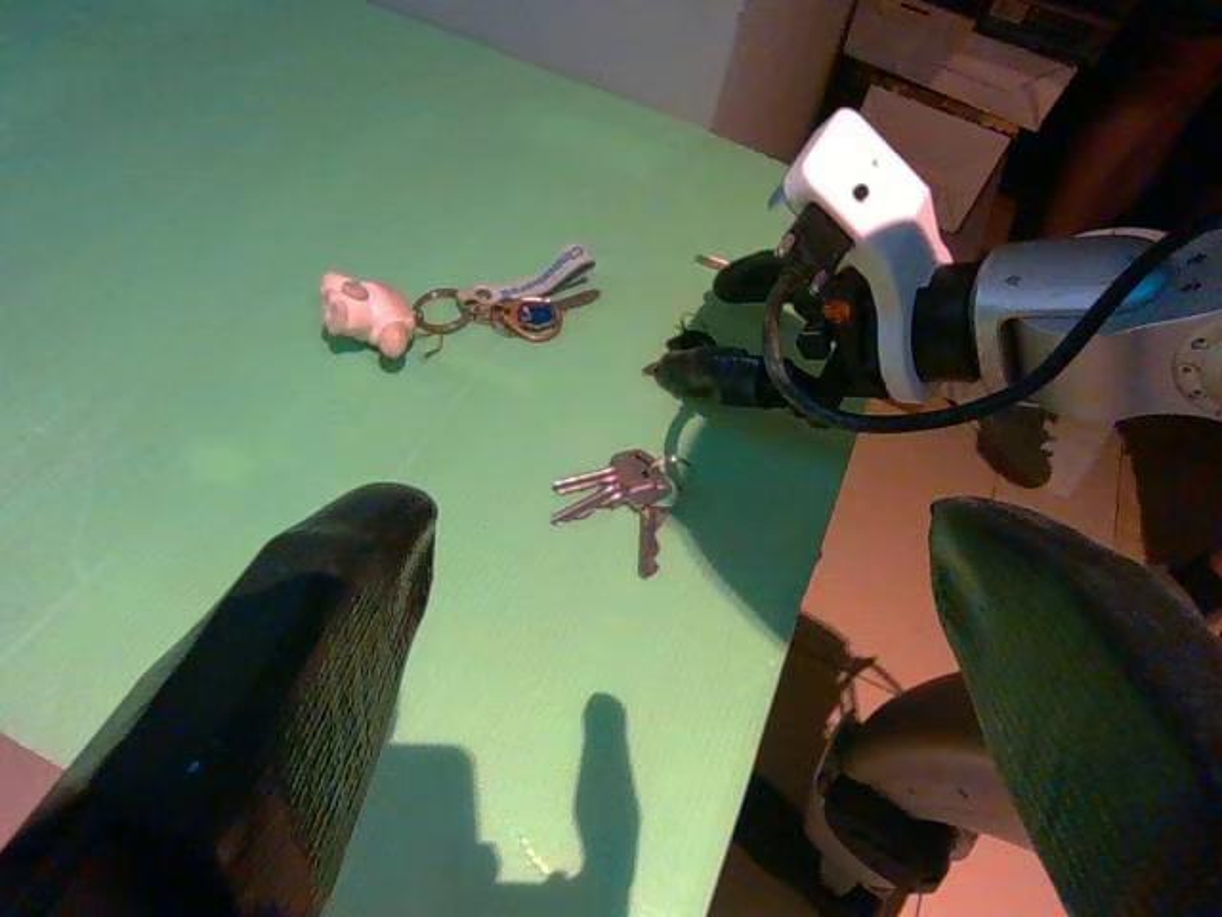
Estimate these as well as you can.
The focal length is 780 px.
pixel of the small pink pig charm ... column 365, row 308
